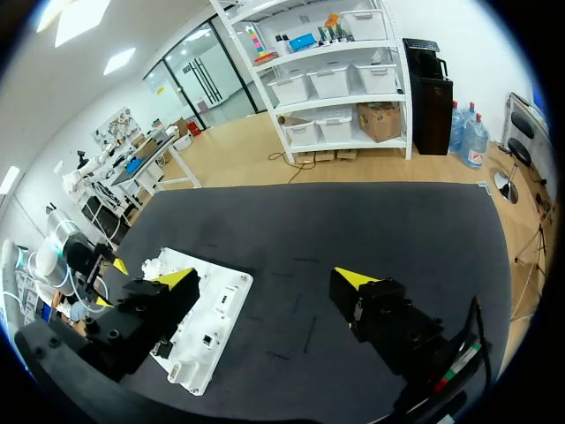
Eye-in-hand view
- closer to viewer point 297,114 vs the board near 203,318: the board near 203,318
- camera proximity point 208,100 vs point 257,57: point 257,57
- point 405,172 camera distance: 109 cm
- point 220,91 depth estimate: 276 cm
